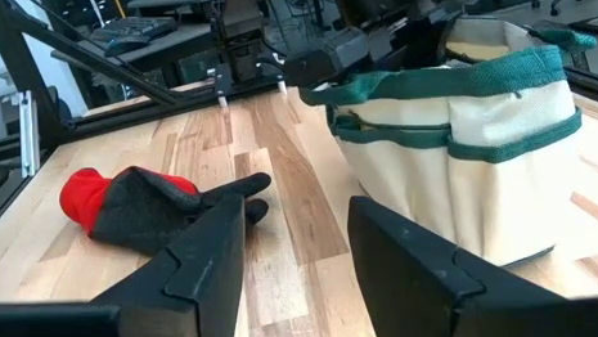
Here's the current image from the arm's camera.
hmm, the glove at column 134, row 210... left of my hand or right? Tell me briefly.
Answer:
Left, judging by the image.
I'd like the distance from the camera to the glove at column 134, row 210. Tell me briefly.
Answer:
41.9 cm from the camera.
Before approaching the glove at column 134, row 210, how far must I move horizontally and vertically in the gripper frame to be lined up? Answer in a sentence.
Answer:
Aligning the claw with the glove at column 134, row 210 in the gripper's frame takes 13.9 cm to the left and 15.8 cm down.
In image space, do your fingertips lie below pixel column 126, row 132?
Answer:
Yes.
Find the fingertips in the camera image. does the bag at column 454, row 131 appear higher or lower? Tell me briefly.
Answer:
In the camera image, the bag at column 454, row 131 appears higher than the fingertips.
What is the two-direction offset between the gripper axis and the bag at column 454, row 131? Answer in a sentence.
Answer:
Aligning the claw with the bag at column 454, row 131 in the end effector's frame takes 9.6 cm to the right and 2.1 cm down.
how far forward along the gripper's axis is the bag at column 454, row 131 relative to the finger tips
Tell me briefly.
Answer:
Around 12.1 cm forward.
